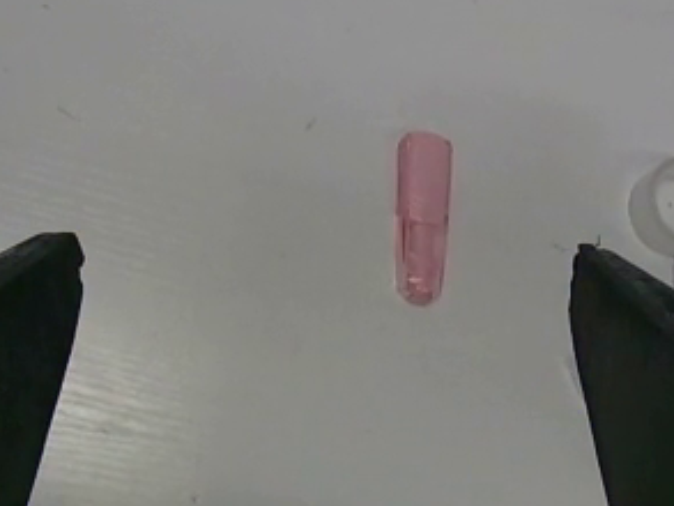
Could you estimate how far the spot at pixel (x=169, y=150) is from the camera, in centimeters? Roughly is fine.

43 cm or so.

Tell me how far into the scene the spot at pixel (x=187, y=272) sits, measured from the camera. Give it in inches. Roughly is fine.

16 in.

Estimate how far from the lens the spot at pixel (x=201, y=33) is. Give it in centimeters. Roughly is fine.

Estimated at 45 cm.

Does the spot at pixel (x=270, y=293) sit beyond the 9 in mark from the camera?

yes

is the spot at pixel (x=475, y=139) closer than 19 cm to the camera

no

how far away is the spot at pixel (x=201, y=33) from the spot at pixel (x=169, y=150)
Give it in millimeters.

Looks like 65 mm.

